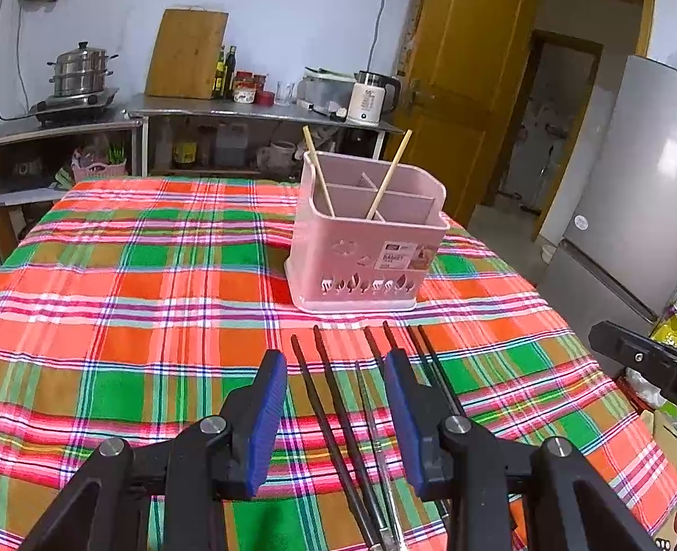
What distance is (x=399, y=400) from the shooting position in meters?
0.094

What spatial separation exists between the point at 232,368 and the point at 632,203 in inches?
48.25

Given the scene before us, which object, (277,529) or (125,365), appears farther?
(125,365)

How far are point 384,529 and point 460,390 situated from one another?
162mm

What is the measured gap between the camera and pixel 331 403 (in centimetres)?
27.0

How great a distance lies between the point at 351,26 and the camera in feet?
4.908

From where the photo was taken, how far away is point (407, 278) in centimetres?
37.7

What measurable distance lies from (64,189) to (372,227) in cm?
132.7

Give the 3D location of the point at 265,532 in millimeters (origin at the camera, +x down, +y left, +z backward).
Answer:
(161, 45, -170)

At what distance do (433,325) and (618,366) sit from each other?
108.3 cm

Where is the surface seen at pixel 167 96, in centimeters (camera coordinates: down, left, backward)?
(-83.2, 79.7, -131.4)

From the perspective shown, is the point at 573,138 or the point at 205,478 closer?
the point at 205,478

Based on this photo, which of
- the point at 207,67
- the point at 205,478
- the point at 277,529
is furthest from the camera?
the point at 207,67

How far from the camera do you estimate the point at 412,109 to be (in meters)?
1.555

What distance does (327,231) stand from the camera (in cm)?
30.9

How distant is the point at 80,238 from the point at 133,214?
0.092 meters

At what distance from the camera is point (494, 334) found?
386 millimetres

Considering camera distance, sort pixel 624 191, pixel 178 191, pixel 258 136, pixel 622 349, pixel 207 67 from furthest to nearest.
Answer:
pixel 258 136, pixel 207 67, pixel 624 191, pixel 178 191, pixel 622 349

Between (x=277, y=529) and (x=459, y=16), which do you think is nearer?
(x=277, y=529)

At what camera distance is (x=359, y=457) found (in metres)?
0.230

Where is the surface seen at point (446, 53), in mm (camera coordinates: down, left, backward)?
(-1116, -547, -1426)

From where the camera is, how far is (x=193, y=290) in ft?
1.103

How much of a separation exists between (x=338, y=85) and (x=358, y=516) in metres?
1.644
